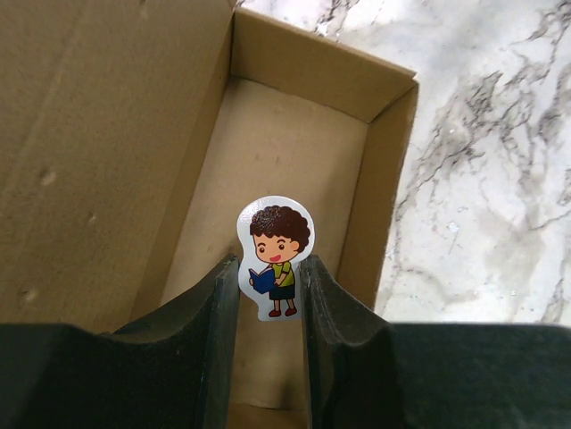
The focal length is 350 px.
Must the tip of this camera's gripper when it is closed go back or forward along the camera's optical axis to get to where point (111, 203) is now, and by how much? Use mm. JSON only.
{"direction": "back", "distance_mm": 47}

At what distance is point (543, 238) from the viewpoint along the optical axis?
0.769 ft

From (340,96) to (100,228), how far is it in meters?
0.143

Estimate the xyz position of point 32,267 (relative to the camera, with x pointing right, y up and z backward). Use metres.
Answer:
(-0.059, -0.011, -0.080)

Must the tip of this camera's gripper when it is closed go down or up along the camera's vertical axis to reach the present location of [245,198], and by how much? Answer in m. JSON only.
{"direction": "up", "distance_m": 0.030}

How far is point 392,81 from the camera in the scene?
6.69 inches

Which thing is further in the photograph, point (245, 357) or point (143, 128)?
point (245, 357)

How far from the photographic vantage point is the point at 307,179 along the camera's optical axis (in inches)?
7.94

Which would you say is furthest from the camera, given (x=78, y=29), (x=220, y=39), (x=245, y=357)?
(x=245, y=357)

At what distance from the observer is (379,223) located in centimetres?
16.5

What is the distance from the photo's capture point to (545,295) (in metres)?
0.229

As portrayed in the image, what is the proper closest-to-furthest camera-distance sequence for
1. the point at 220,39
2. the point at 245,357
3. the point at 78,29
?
the point at 78,29
the point at 220,39
the point at 245,357

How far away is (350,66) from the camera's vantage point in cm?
16.8

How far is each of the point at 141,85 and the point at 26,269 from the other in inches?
2.30

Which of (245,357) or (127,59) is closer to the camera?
(127,59)

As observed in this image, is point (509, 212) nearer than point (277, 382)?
No

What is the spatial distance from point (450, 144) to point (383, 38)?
8.1cm

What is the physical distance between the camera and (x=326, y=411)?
0.064 m

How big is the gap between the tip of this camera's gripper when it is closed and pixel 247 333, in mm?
56

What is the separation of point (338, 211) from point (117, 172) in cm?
12.9

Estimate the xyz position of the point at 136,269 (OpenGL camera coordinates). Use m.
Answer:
(-0.055, -0.018, -0.125)

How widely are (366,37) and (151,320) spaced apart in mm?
217

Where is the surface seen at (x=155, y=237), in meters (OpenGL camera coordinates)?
(-0.051, -0.007, -0.133)

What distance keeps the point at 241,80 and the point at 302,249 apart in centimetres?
11.6

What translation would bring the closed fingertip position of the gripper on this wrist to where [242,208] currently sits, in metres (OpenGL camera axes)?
(-0.018, 0.024, -0.043)

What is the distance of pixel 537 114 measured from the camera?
0.247 m

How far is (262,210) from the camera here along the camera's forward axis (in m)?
0.137
